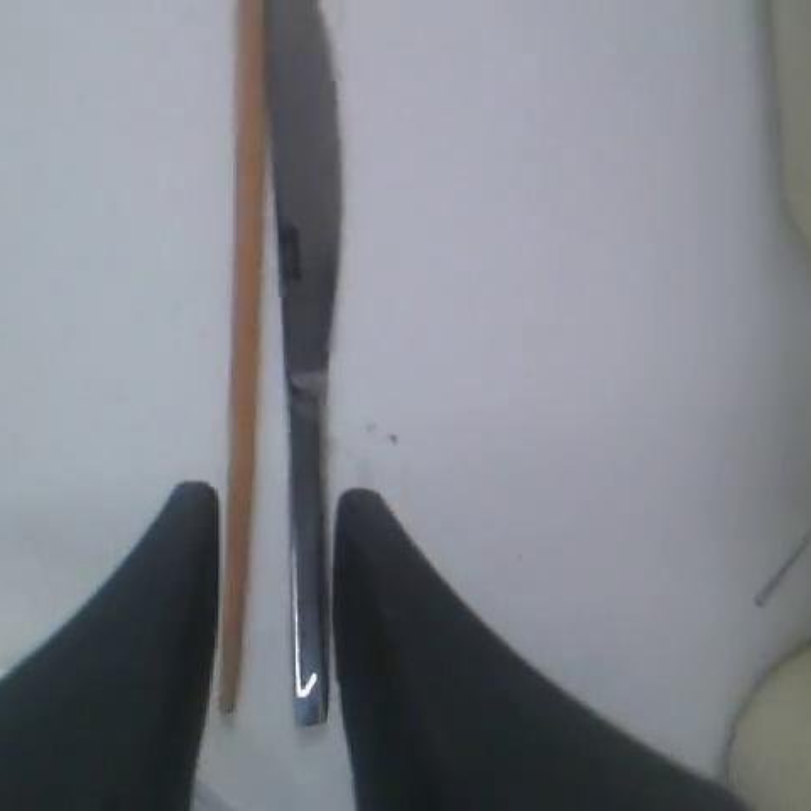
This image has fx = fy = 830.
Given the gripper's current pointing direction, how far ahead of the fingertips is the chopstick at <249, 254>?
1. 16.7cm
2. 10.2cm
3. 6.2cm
2
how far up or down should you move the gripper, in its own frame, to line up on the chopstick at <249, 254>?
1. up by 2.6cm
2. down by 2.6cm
1
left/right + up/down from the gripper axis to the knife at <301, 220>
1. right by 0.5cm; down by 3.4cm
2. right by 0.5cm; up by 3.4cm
2
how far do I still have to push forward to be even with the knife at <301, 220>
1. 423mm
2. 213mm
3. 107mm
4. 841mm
3
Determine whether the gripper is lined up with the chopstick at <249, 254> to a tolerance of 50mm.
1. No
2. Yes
2
